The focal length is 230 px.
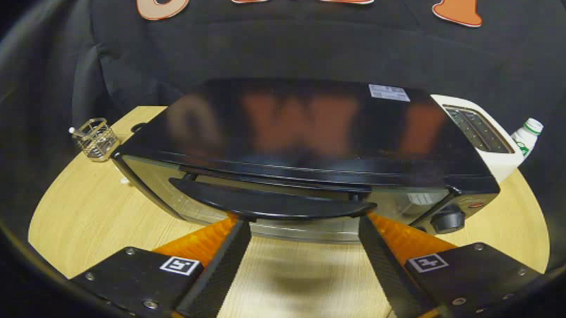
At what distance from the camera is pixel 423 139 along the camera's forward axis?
0.553 feet

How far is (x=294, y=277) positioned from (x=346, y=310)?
0.085m

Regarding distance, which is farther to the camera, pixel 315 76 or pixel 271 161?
pixel 315 76

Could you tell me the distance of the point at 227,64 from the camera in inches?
22.53

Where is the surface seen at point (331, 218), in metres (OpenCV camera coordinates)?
(0.026, 0.038, 0.121)

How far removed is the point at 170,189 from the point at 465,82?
674 millimetres

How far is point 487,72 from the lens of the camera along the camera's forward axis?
376 mm

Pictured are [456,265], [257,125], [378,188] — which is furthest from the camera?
[257,125]

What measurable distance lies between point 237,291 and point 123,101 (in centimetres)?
96.3

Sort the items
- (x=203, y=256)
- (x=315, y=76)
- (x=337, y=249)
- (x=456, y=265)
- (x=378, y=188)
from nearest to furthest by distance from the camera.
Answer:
(x=456, y=265) < (x=203, y=256) < (x=378, y=188) < (x=337, y=249) < (x=315, y=76)

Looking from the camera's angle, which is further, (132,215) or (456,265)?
(132,215)

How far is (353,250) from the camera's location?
279mm

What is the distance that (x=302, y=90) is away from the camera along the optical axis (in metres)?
0.247

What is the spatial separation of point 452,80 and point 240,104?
0.542 m

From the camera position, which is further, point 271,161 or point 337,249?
point 337,249

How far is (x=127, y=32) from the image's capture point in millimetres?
540

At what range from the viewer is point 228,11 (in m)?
0.450

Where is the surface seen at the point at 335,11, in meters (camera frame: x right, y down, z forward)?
(0.110, -0.375, 0.401)

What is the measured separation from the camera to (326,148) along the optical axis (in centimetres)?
16.7

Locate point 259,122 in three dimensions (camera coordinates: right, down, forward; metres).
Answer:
(-0.021, -0.036, 0.199)

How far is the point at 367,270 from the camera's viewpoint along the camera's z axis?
0.834 ft

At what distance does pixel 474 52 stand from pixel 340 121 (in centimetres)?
51.6

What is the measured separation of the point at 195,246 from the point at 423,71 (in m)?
0.597
